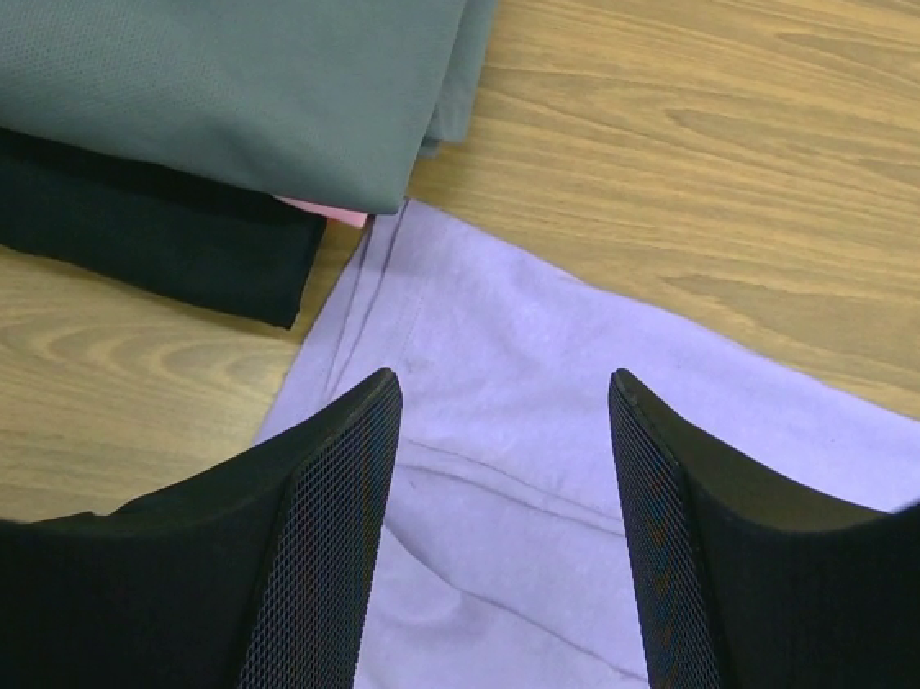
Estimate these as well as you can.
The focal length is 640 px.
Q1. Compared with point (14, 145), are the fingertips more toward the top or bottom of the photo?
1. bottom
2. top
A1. 1.

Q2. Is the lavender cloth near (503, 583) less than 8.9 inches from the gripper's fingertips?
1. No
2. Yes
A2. 2.

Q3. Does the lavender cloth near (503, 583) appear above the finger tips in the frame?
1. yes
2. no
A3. 2.

